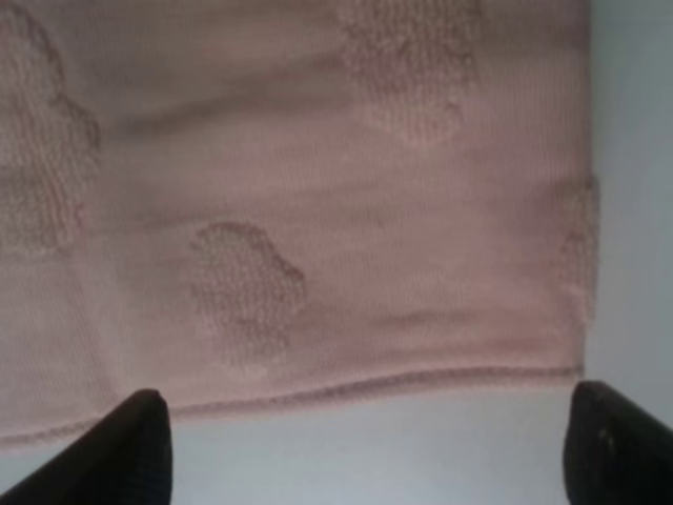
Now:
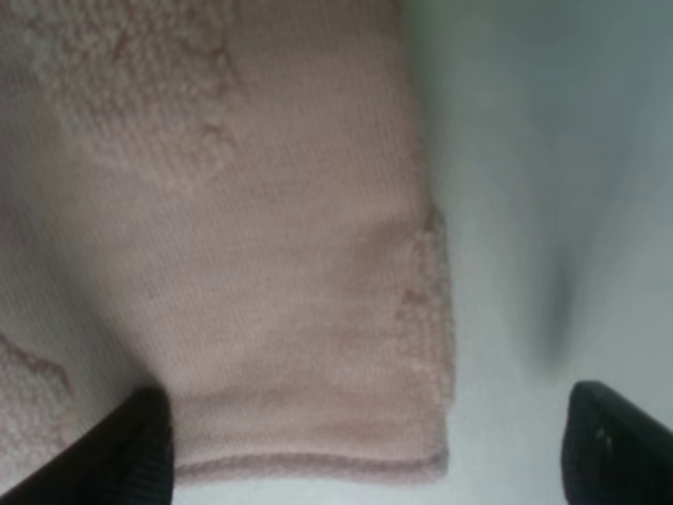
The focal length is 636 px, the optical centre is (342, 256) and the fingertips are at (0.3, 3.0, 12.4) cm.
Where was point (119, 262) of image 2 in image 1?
[364, 197]
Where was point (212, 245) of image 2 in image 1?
[430, 192]
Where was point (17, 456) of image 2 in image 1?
[256, 343]
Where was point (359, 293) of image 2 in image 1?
[534, 233]
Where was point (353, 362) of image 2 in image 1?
[525, 287]
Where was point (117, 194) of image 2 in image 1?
[376, 147]
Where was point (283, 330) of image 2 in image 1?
[469, 264]
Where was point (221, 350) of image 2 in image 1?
[419, 279]
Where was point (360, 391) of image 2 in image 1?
[528, 311]
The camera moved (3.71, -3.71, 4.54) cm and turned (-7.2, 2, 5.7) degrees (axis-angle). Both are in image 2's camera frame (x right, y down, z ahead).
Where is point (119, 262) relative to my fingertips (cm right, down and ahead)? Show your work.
Match in image 1: (364, 197)
Lens distortion: small
With the camera's turn undone = (364, 197) rotated by (7.2, -2, -5.7) degrees = (332, 114)
Parallax in x = 332 - 119 = 213 px
Pixels from centre = 332 - 342 = -10 px
Depth = (focal length * move right - pixels from centre * move ahead) / parallax = (636 * 3.71 - (-10) * 4.54) / 213 = (2359.56 - (-45.4)) / 213 = 2404.96 / 213 = 11.3 cm
Right of the camera = (x - centre x) * depth / focal length = (119 - 342) * 11.3 / 636 = -4.0 cm
Down from the camera = (y - centre y) * depth / focal length = (262 - 256) * 11.3 / 636 = 0.1 cm
From the fingertips = (right, down, depth) - fingertips = (-4.0, 0.1, 11.3) - (0.3, 3.0, 12.4) = (-4.3, -2.9, -1.1) cm
Between the fingers? no
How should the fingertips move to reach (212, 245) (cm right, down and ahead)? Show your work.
Match in image 1: (430, 192)
Lens distortion: small
With the camera's turn undone = (430, 192) rotated by (7.2, -2, -5.7) degrees = (398, 103)
Parallax in x = 398 - 212 = 186 px
Pixels from centre = 398 - 342 = 56 px
Depth = (focal length * move right - pixels from centre * move ahead) / parallax = (636 * 3.71 - 56 * 4.54) / 186 = (2359.56 - 254.24) / 186 = 2105.32 / 186 = 11.3 cm
Right of the camera = (x - centre x) * depth / focal length = (212 - 342) * 11.3 / 636 = -2.3 cm
Down from the camera = (y - centre y) * depth / focal length = (245 - 256) * 11.3 / 636 = -0.2 cm
From the fingertips = (right, down, depth) - fingertips = (-2.3, -0.2, 11.3) - (0.3, 3.0, 12.4) = (-2.6, -3.2, -1.1) cm
Between the fingers? no
